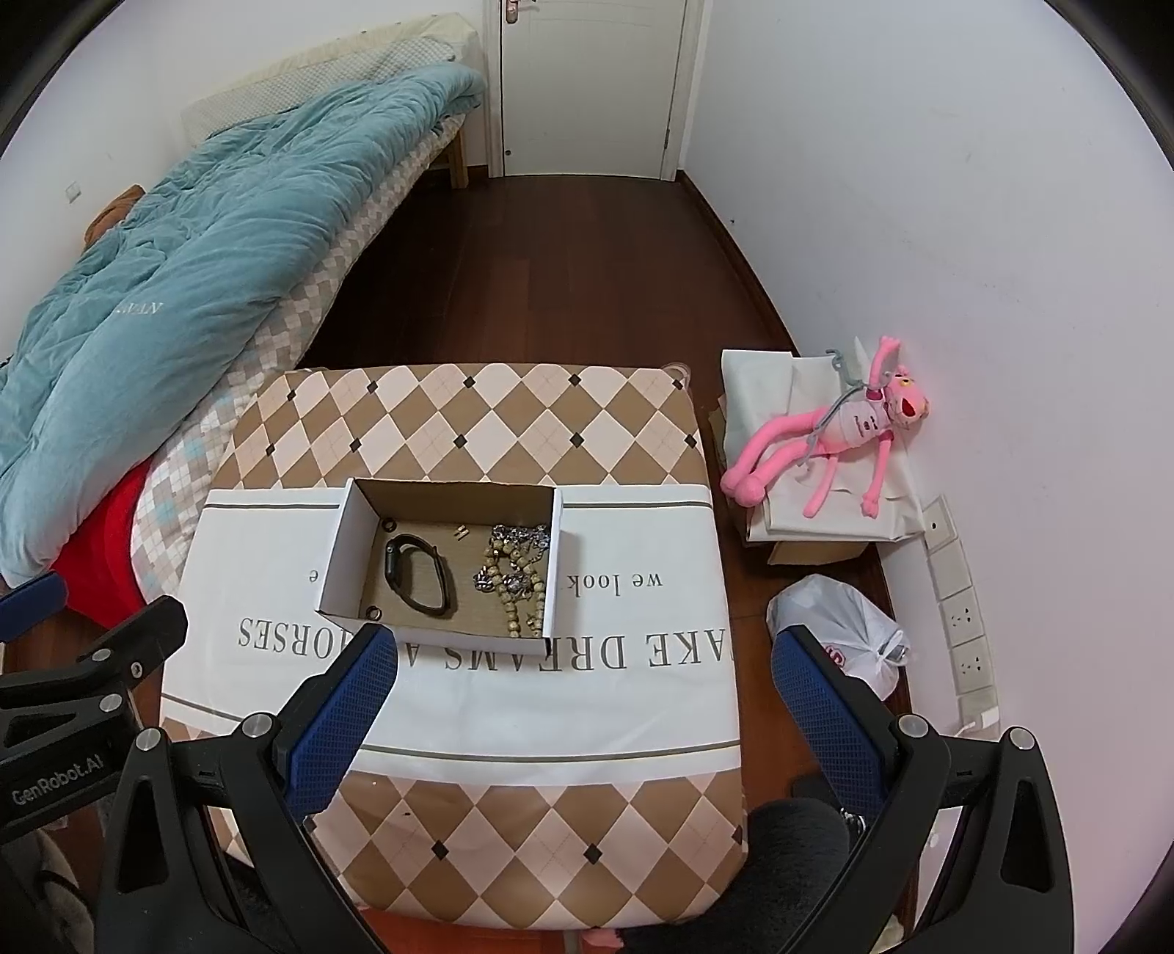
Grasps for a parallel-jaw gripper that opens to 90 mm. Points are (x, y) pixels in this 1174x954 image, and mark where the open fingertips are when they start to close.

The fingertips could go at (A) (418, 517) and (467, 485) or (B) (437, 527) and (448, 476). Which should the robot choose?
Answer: B

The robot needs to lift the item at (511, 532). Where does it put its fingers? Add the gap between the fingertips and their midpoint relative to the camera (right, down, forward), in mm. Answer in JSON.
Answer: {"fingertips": [[448, 528], [456, 477]], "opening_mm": 50, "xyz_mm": [-111, 3, 374]}

